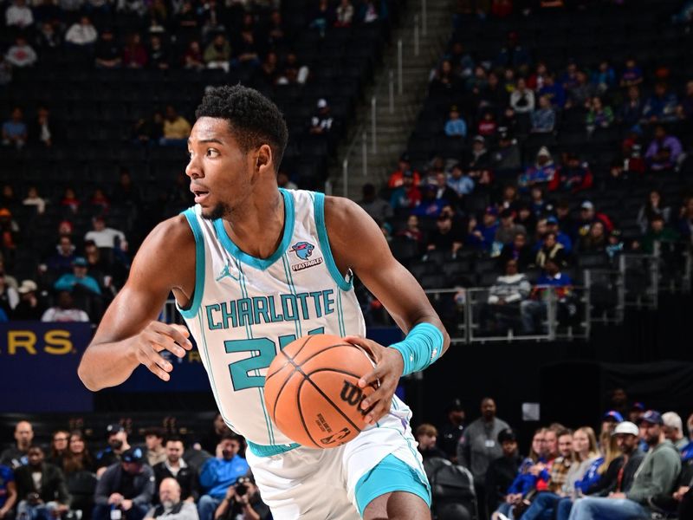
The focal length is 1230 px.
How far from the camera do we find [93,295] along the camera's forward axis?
1594cm

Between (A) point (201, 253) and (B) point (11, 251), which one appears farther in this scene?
(B) point (11, 251)

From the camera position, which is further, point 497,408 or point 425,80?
point 425,80

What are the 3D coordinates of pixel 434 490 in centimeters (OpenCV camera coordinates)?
(90, 234, 1250)

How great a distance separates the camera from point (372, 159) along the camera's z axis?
2222 centimetres

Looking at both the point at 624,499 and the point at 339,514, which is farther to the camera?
the point at 624,499

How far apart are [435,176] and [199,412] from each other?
6.64 meters

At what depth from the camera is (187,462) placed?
1361 centimetres

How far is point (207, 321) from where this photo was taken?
16.0 ft

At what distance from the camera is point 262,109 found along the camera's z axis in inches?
189

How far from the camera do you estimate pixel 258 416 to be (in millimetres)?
4902

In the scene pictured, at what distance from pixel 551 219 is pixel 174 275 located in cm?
1286

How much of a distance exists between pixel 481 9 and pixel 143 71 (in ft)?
21.7

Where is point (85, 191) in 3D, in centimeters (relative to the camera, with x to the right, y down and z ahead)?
(-429, -113, 2014)

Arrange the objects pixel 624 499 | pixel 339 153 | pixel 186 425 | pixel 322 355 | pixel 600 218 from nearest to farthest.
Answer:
pixel 322 355 → pixel 624 499 → pixel 186 425 → pixel 600 218 → pixel 339 153

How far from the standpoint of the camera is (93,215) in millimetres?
18891

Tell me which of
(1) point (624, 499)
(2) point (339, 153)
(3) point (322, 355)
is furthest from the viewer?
(2) point (339, 153)

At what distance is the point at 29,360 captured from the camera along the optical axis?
14875 millimetres

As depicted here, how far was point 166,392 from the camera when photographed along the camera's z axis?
15469 mm

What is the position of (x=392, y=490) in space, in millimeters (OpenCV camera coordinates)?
(172, 857, 4555)

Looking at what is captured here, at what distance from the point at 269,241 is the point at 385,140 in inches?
699

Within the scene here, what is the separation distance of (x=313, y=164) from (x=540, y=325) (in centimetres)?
637

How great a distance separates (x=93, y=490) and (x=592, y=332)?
6693 mm
